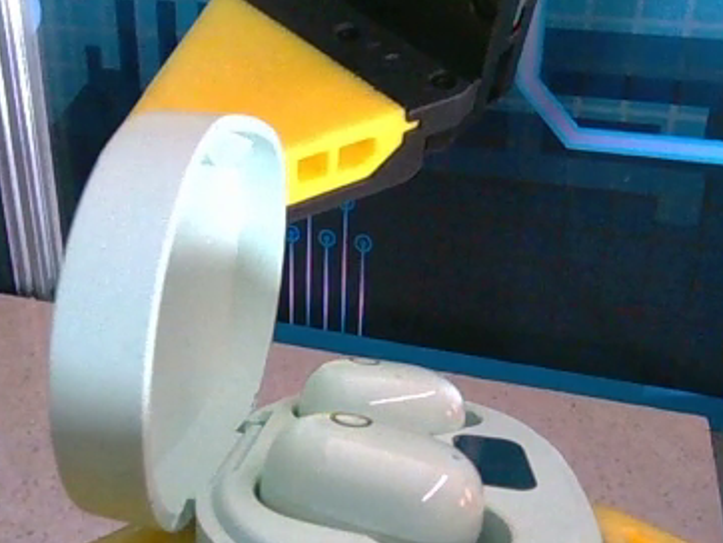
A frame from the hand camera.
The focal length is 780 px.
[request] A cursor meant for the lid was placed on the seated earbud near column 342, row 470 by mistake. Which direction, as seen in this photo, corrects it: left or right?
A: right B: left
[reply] B
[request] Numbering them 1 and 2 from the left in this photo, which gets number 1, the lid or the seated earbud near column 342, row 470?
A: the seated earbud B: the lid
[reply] B
